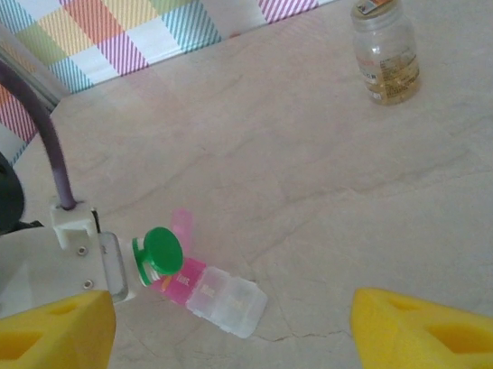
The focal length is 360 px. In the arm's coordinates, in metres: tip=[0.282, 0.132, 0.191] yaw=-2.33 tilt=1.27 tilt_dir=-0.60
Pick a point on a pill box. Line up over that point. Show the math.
Pill box: at (219, 292)
Where the gripper would land: below the picture
Gap right in the picture ~ -0.091 m
Gap up in the picture ~ 0.092 m
Picture right, in the arm's axes = (cos(yaw), sin(yaw)) = (cos(-2.33), sin(-2.33)) = (-0.688, -0.725)
Picture up, in the arm's axes = (-sin(yaw), cos(yaw)) = (0.725, -0.688)
Move = gap right * picture right + gap up * picture up = -0.091 * (-0.688, -0.725) + 0.092 * (0.725, -0.688) = (0.129, 0.003) m
Goal = tip + move = (0.282, 0.132) + (0.129, 0.003) = (0.411, 0.135) m
Distance to move = sqrt(0.129**2 + 0.003**2) = 0.129 m
Lined up to begin with (within 0.02 m)? 0.129 >= 0.02, so no
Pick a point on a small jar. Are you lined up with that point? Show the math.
Small jar: at (386, 48)
Where the gripper would land: below the picture
Gap right in the picture ~ 0.096 m
Gap up in the picture ~ 0.251 m
Picture right, in the arm's axes = (cos(yaw), sin(yaw)) = (cos(-2.33), sin(-2.33)) = (-0.688, -0.725)
Picture up, in the arm's axes = (-sin(yaw), cos(yaw)) = (0.725, -0.688)
Move = gap right * picture right + gap up * picture up = 0.096 * (-0.688, -0.725) + 0.251 * (0.725, -0.688) = (0.116, -0.242) m
Goal = tip + move = (0.282, 0.132) + (0.116, -0.242) = (0.398, -0.110) m
Distance to move = sqrt(0.116**2 + (-0.242)**2) = 0.268 m
Lined up (within 0.02 m)? 0.268 >= 0.02, so no
